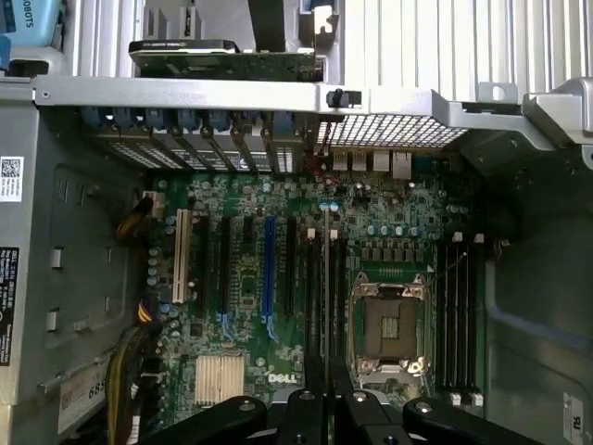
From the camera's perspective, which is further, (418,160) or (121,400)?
(418,160)

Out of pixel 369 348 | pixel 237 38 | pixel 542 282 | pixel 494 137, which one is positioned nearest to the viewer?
pixel 494 137

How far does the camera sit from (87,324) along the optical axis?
0.262m

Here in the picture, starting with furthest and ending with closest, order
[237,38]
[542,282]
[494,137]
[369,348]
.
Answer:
[237,38] → [369,348] → [542,282] → [494,137]

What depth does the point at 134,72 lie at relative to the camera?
37.7cm

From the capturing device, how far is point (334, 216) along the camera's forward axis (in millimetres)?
352

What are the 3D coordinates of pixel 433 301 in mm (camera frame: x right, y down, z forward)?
(132, 72, 348)

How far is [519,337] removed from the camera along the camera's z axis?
0.995ft

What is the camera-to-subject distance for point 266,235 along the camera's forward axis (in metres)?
0.347

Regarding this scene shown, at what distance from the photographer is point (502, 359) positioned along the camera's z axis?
0.325 metres

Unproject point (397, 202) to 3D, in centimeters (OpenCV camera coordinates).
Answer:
(9.5, -2.3, 34.4)

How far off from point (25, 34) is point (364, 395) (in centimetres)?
43.3

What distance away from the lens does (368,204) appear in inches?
13.91

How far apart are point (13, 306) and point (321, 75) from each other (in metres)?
0.289

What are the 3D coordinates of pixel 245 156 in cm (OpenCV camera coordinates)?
(-4.0, -5.5, 28.7)

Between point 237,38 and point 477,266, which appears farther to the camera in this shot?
point 237,38

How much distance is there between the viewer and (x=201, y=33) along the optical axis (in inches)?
14.72

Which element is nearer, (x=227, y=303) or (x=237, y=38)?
(x=227, y=303)

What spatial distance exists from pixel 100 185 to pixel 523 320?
1.162ft

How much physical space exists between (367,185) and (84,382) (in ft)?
0.919

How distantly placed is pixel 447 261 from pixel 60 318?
0.320 metres

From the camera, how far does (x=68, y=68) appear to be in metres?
0.377

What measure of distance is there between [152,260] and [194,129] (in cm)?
15.2
